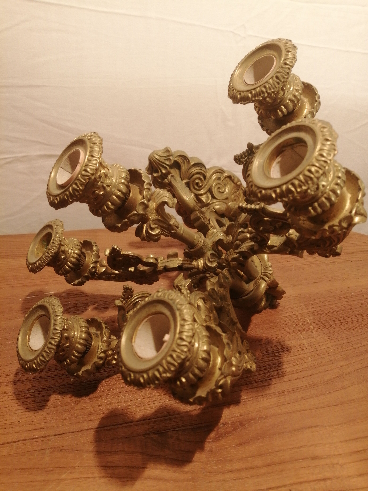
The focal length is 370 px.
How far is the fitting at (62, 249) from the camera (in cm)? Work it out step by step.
Edges: (31, 242), (98, 262)
Physical size: about 6.6 cm
Size in pixels = sqrt((98 - 31)^2 + (262 - 242)^2) = 70 px
Depth = focal length * physical size / size in pixels = 370 * 6.6 / 70 = 34.9 cm
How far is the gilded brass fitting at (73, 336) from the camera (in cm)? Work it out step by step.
Edges: (17, 339), (117, 339)
Physical size: about 7.5 cm
Size in pixels = 117 - 17 = 100 px
Depth = focal length * physical size / size in pixels = 370 * 7.5 / 100 = 27.8 cm
